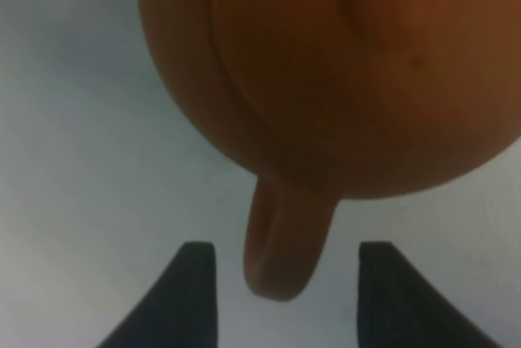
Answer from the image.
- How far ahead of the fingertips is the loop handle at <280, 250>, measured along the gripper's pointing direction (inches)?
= 0.2
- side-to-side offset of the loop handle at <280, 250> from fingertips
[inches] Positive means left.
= 0.1
